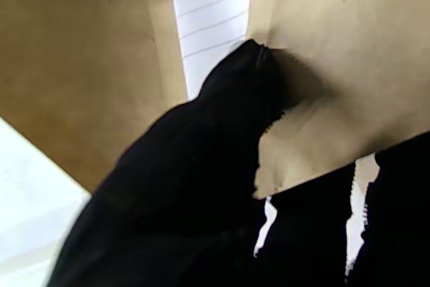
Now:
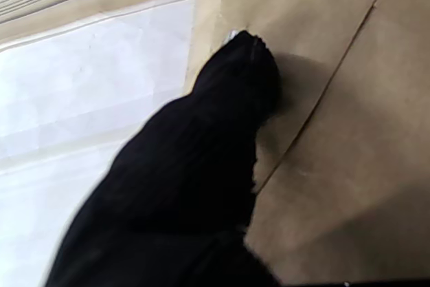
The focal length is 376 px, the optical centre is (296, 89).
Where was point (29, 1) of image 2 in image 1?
out of view
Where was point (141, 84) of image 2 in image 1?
[63, 188]
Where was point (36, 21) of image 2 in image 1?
out of view
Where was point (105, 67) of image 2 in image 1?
[11, 172]
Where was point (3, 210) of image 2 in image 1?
out of view
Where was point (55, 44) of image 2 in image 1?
out of view
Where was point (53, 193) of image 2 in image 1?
out of view
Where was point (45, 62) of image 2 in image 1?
out of view
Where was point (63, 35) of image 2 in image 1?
out of view
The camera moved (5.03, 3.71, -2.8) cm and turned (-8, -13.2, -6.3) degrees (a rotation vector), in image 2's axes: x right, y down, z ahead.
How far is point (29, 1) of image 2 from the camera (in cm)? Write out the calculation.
Match in image 1: out of view, so can't triangulate
Depth ~ 78.8 cm
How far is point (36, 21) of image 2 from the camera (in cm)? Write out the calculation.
Match in image 1: out of view, so can't triangulate
Depth ~ 74.6 cm
